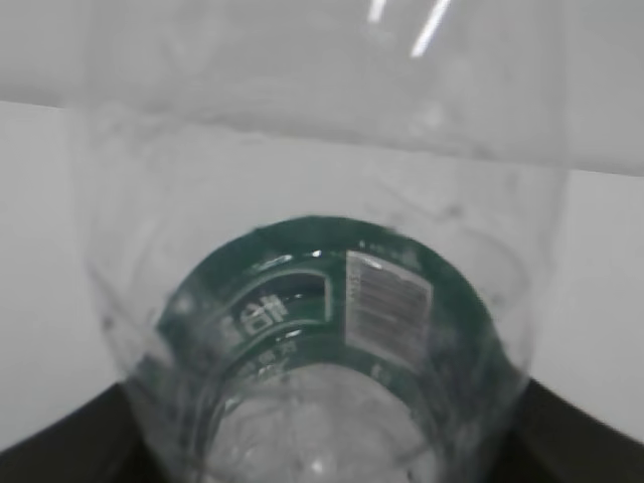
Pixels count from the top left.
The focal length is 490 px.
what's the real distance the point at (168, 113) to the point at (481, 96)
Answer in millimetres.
About 227 mm
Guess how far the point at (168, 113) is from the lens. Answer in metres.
About 0.358 m
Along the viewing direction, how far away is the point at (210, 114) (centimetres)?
About 36.2 cm
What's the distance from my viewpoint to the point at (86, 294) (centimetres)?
About 22.3 cm
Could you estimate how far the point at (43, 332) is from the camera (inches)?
About 8.0 in
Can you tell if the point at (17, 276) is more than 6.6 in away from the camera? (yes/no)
Yes
